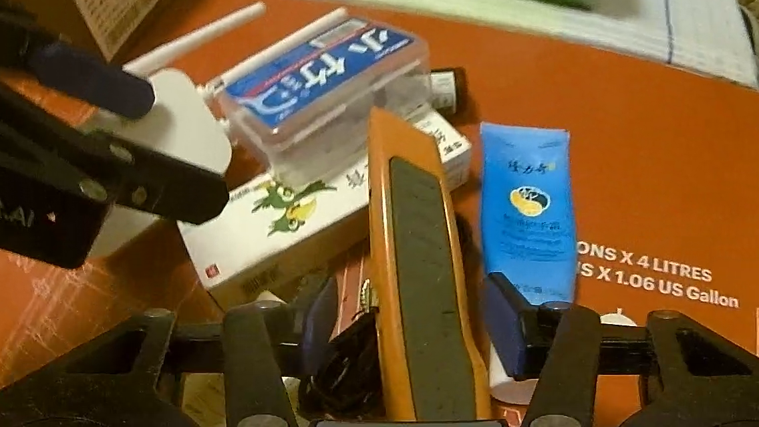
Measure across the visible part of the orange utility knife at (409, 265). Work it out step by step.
Actual span: about 3.1 cm
Endpoints: (372, 269), (461, 260)
Span in the image = sqrt((461 - 372)^2 + (269 - 260)^2) = 89 px
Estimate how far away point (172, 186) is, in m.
0.134
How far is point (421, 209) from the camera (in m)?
0.177
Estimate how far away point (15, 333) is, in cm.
18.1
